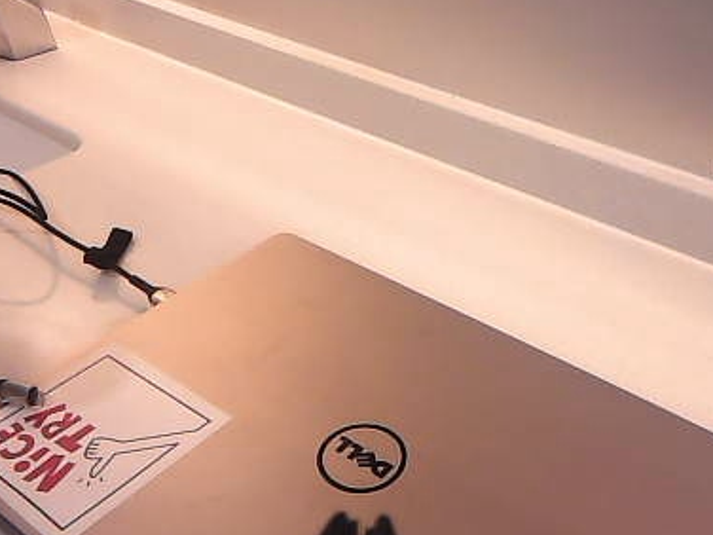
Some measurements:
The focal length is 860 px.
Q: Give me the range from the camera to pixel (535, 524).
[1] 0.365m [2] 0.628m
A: [1]
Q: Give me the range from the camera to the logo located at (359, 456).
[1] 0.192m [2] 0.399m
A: [2]
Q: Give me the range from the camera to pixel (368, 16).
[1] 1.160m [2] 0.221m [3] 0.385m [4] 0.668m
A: [4]
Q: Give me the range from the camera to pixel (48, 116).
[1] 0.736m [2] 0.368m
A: [1]
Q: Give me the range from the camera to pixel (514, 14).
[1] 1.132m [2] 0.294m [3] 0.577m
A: [3]
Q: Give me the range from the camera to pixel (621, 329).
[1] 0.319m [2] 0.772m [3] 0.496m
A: [3]
